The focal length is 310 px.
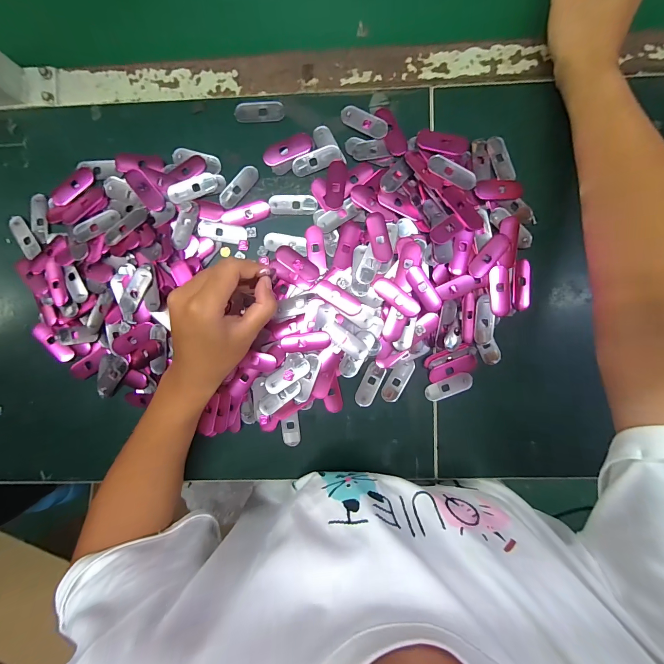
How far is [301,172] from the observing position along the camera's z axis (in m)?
0.320

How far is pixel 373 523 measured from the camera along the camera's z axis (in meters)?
0.242

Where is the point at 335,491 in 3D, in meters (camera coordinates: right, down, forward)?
(0.003, 0.142, 0.277)

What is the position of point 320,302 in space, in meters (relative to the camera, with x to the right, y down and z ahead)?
(-0.012, -0.030, 0.316)

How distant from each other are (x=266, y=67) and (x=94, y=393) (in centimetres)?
38.4

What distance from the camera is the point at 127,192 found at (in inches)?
12.75

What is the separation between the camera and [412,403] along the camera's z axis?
12.86 inches

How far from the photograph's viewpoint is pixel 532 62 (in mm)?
305

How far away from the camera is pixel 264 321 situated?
26.3cm

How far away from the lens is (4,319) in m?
0.342

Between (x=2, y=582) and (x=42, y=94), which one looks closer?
(x=42, y=94)

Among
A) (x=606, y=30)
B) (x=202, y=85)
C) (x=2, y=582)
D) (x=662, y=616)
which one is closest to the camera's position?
(x=662, y=616)

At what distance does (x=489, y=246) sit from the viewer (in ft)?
1.011

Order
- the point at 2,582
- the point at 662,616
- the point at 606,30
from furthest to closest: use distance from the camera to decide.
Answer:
the point at 2,582, the point at 606,30, the point at 662,616

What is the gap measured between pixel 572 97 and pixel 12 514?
98.3 centimetres

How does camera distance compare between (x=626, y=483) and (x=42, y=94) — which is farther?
(x=42, y=94)

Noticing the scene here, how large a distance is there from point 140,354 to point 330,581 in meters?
0.270

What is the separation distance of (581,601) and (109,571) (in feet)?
1.115

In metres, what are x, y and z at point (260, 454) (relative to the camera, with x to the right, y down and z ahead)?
(-0.076, 0.131, 0.334)

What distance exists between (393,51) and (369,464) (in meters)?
0.420

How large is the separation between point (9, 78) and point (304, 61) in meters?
0.300

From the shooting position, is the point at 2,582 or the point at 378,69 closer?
the point at 378,69

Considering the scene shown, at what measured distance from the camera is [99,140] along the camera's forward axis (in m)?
0.329
